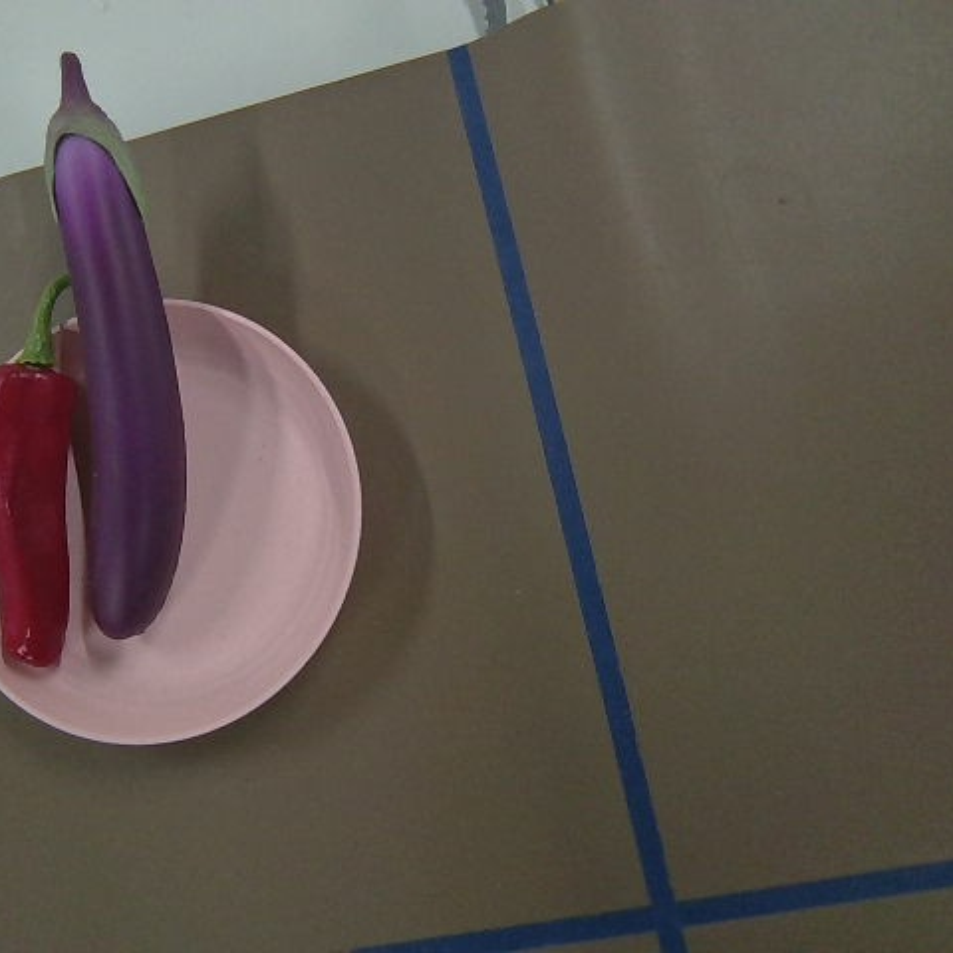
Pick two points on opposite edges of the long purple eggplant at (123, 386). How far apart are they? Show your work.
Physical size: about 22.5 cm
Edge pixels: (95, 105), (147, 626)
Apparent size = sqrt((147 - 95)^2 + (626 - 105)^2) = 524 px
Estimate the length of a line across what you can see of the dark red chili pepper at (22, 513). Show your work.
Physical size: about 14.5 cm
Edge pixels: (17, 657), (29, 338)
Apparent size = sqrt((29 - 17)^2 + (657 - 338)^2) = 319 px
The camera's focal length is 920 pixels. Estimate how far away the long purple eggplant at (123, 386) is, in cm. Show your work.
Depth = focal length * physical size / apparent size = 920 * 22.5 / 524 = 39.5 cm
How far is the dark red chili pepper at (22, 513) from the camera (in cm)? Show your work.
Depth = focal length * physical size / apparent size = 920 * 14.5 / 319 = 41.8 cm
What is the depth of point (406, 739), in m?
0.403
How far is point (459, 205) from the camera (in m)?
0.429
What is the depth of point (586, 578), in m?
0.398
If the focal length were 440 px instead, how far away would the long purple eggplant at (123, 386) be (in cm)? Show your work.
Depth = focal length * physical size / apparent size = 440 * 22.5 / 524 = 18.9 cm
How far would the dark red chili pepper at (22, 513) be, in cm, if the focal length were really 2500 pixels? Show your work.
Depth = focal length * physical size / apparent size = 2500 * 14.5 / 319 = 113.6 cm
